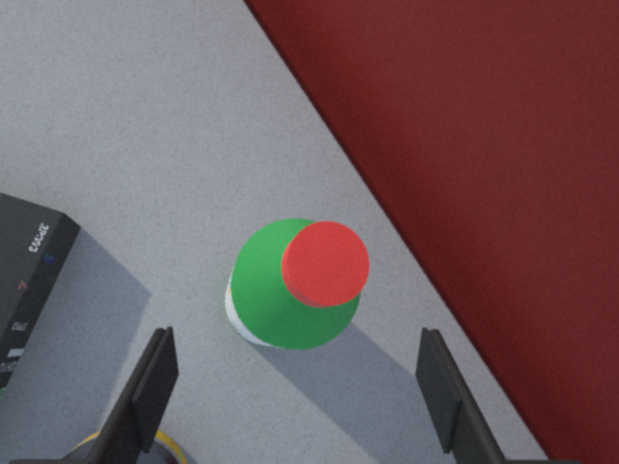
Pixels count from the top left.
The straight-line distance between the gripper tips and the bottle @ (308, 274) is 3.3 cm.
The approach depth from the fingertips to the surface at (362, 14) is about 25.6 cm.
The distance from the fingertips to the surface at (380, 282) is 22.7 cm.
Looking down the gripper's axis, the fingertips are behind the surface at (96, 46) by 27.1 cm.
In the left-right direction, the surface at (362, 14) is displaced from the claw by 4.8 cm right.
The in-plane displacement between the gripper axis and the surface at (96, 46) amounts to 16.4 cm left and 8.5 cm up.
